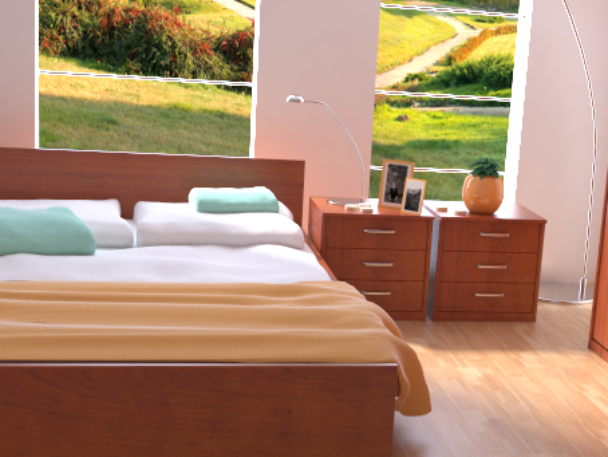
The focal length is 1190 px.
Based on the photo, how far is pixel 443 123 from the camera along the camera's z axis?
722 cm

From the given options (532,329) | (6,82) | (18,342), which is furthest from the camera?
(6,82)

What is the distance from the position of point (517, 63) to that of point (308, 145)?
1050 millimetres

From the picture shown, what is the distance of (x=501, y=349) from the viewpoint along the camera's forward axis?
14.3ft

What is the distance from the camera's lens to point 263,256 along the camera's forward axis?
4281 millimetres

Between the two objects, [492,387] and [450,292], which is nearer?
[492,387]

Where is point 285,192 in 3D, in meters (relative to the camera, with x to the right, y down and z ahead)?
(-0.07, -0.15, 4.99)

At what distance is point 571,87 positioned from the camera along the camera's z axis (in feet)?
17.5

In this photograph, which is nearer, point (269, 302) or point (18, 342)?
point (18, 342)

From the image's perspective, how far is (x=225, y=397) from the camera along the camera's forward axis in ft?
10.1

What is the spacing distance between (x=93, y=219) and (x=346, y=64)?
137 centimetres

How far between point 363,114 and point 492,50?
2.14 metres

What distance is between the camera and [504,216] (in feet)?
15.4

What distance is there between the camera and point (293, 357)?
3.11m

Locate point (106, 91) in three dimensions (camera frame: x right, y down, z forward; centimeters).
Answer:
(-113, -79, 712)

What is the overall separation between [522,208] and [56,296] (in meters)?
2.18

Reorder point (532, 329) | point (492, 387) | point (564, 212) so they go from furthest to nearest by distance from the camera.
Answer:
point (564, 212)
point (532, 329)
point (492, 387)

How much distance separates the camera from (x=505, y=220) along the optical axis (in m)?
4.66

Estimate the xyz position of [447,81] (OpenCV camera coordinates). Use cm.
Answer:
(87, -89, 717)

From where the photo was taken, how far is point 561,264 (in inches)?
216

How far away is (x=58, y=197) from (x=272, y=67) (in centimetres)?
104

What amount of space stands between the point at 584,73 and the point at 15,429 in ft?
10.7

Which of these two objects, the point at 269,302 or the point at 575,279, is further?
the point at 575,279
